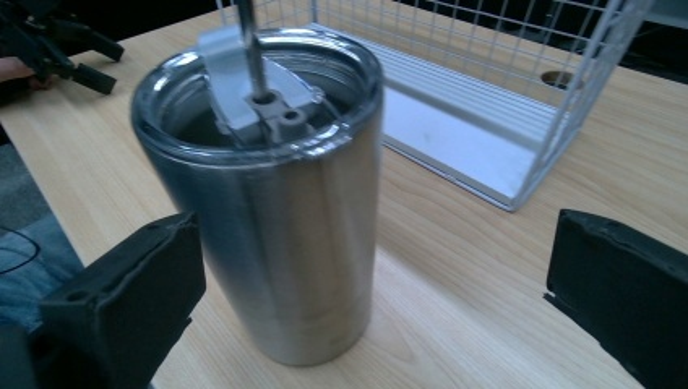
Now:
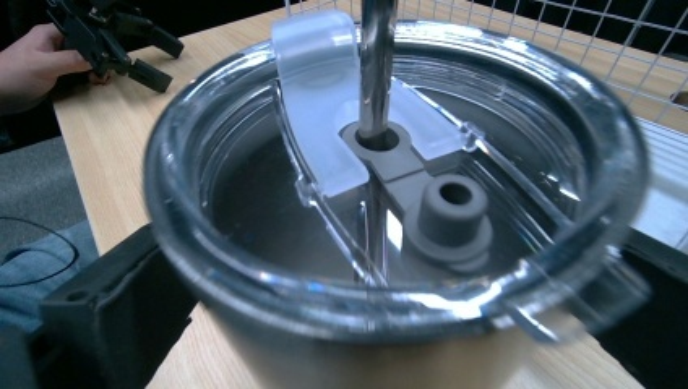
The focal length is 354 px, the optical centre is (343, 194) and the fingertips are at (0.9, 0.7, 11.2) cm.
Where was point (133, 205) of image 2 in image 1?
[93, 193]
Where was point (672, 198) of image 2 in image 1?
[528, 150]
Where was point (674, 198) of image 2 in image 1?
[529, 150]
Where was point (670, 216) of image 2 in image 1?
[523, 161]
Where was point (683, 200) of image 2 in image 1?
[534, 150]
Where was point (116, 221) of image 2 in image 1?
[78, 208]
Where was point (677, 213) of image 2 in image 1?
[528, 159]
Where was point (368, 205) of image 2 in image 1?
[262, 136]
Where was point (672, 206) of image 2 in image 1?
[526, 155]
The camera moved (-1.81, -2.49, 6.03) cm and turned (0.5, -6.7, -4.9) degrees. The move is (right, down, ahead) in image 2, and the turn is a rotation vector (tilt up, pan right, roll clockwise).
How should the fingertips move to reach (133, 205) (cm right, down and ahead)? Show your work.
Same point in image 1: (93, 193)
Lens distortion: small
Without the rotation = (93, 193) rotated by (-0.5, 6.7, 4.9) degrees = (151, 178)
Parallax in y = 178 - 205 = -27 px
Pixels from centre = 178 - 194 = -16 px
Depth = (focal length * move down - pixels from centre * move ahead) / parallax = (354 * (-2.49) - (-16) * 6.03) / (-27) = (-881.46 - (-96.48)) / (-27) = -784.98 / (-27) = 29.1 cm
Right of the camera = (x - centre x) * depth / focal length = (133 - 343) * 29.1 / 354 = -17.3 cm
Down from the camera = (y - centre y) * depth / focal length = (205 - 194) * 29.1 / 354 = 0.9 cm
From the fingertips = (right, down, depth) - fingertips = (-17.3, 0.9, 29.1) - (0.9, 0.7, 11.2) = (-18.2, 0.2, 17.9) cm
Between the fingers? no
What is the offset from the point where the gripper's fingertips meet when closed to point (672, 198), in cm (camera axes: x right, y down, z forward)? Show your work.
Same point in image 1: (528, 150)
Lens distortion: small
Without the rotation = (528, 150) rotated by (-0.5, 6.7, 4.9) degrees = (587, 169)
Parallax in x = 587 - 672 = -85 px
Pixels from centre = 587 - 343 = 244 px
Depth = (focal length * move right - pixels from centre * move ahead) / parallax = (354 * (-1.81) - 244 * 6.03) / (-85) = (-640.74 - 1471.32) / (-85) = -2112.06 / (-85) = 24.8 cm
Right of the camera: about 23.3 cm
Down from the camera: about 0.3 cm
From the fingertips = (right, down, depth) - fingertips = (23.3, 0.3, 24.8) - (0.9, 0.7, 11.2) = (22.4, -0.4, 13.6) cm
Between the fingers? no
